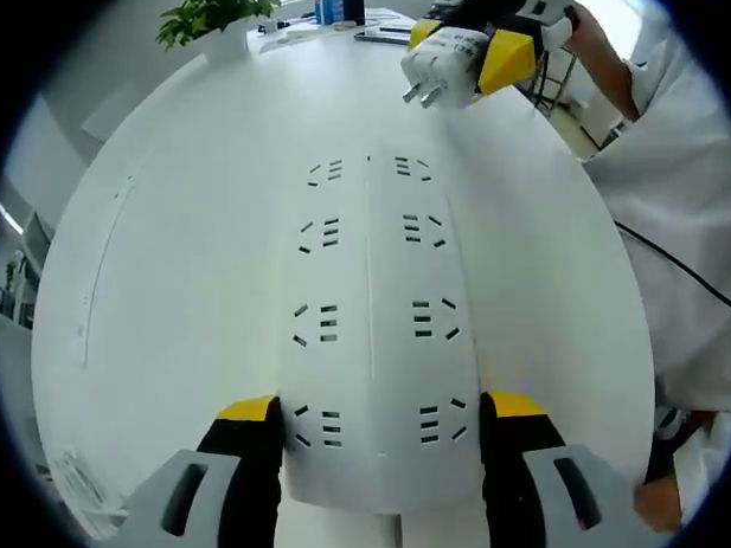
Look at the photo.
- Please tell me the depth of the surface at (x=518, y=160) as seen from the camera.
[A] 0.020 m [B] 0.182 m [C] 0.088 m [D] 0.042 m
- B
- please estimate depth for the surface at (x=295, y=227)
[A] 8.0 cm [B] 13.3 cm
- B
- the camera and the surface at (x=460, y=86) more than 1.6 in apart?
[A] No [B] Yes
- B
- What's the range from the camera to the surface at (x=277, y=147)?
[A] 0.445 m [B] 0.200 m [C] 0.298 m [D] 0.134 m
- B
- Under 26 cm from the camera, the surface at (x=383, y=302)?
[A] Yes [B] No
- A
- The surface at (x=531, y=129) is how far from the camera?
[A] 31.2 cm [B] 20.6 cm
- B
